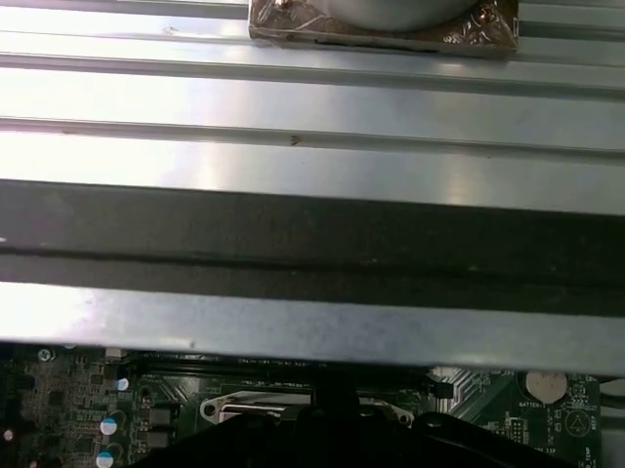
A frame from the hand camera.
Input: What's the depth to the spot at pixel (x=319, y=133)? Don't use digits.
Output: Two hundred thirty-one millimetres
Input: Guess how far the spot at pixel (x=167, y=97) is from the lens. Don't use digits.
Output: Two hundred thirty millimetres
Input: Along the viewing direction, how far away is the spot at pixel (x=50, y=166)? Don't use digits.
Output: Two hundred twenty-five millimetres
Input: How far would I have to move to get from the spot at pixel (x=50, y=166) to the spot at pixel (x=167, y=97) in a straight line? Don't use digits.
Output: Eighty millimetres
Input: Which is farther out, the spot at pixel (x=149, y=144) or the spot at pixel (x=454, y=381)?
Output: The spot at pixel (x=149, y=144)
Input: Distance, the spot at pixel (x=319, y=133) to the spot at pixel (x=454, y=381)? Don't use digits.
Output: One hundred fifty-four millimetres
